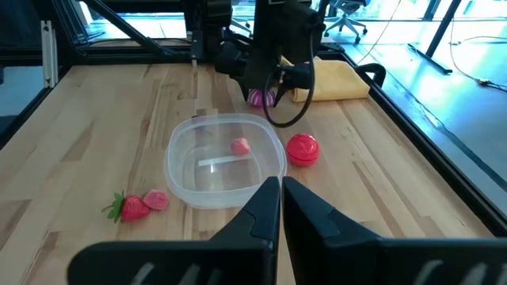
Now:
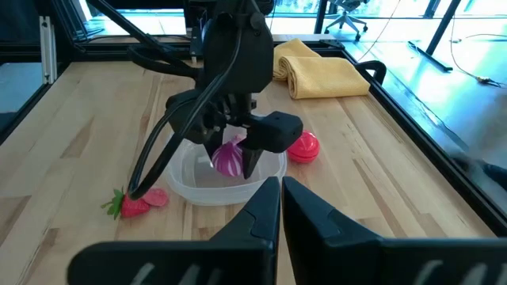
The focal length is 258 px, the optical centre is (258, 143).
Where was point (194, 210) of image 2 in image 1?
[194, 214]
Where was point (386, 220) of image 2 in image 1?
[387, 223]
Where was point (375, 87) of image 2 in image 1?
[375, 90]
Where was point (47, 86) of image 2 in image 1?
[48, 90]
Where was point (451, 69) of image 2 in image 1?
[450, 71]
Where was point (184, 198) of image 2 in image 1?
[184, 201]
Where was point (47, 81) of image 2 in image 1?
[48, 84]
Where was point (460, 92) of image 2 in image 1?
[460, 94]
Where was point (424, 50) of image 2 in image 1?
[423, 52]
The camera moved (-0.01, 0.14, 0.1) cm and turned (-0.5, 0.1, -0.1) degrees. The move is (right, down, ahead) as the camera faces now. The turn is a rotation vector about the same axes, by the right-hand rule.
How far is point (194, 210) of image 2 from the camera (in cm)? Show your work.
Match in image 1: (194, 214)
Lens distortion: small
Without the rotation = (194, 214) rotated by (0.5, -0.1, 0.1) degrees = (194, 212)
Disparity in y = 212 - 210 = 2 px, too small to triangulate
Depth ≈ 35.3 cm
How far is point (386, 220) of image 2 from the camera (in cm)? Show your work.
Match in image 1: (387, 223)
Lens distortion: small
Without the rotation = (387, 223) rotated by (0.5, -0.1, 0.1) degrees = (386, 221)
Disparity in y = 221 - 220 = 1 px, too small to triangulate
Depth ≈ 35.9 cm
